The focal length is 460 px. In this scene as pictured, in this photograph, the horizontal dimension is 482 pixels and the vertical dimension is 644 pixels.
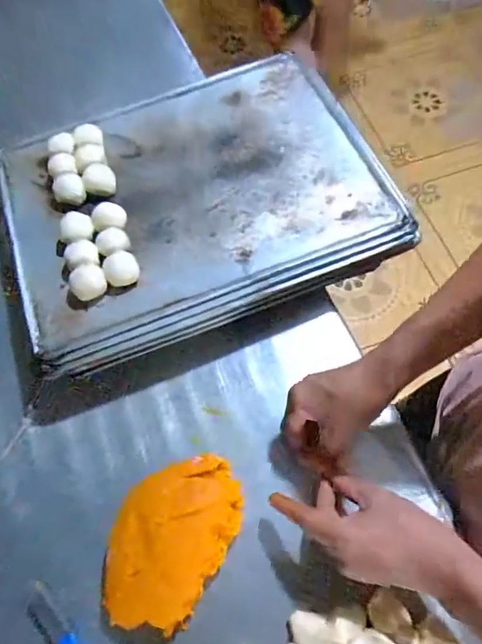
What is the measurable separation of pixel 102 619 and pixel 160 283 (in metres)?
0.351

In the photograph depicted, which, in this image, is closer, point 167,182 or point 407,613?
point 407,613

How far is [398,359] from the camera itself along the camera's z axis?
39.5cm

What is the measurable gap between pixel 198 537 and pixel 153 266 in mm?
295

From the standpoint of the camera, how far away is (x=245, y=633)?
45.5 centimetres

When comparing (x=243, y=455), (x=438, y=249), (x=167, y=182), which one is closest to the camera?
(x=243, y=455)

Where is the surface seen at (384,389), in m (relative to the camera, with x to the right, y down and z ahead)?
(0.125, 0.059, 0.400)

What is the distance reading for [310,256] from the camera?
0.528 meters

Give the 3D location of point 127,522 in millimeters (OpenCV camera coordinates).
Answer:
(-114, 201, 460)

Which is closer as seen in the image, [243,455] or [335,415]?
[335,415]

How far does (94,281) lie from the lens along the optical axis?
0.506 m

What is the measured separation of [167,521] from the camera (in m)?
0.440

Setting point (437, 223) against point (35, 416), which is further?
point (437, 223)

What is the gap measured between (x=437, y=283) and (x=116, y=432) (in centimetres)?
120.2

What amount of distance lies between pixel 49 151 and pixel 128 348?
0.286m

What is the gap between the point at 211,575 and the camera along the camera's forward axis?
45.2 centimetres

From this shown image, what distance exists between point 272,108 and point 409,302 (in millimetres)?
970

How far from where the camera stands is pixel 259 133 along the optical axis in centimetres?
61.2

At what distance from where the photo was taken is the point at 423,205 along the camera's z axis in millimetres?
1573

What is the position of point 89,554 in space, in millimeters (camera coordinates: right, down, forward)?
(-162, 247, 488)

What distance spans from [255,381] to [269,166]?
27.8cm

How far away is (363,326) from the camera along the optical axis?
1437mm

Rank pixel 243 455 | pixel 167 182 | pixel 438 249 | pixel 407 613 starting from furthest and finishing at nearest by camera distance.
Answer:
pixel 438 249, pixel 167 182, pixel 243 455, pixel 407 613
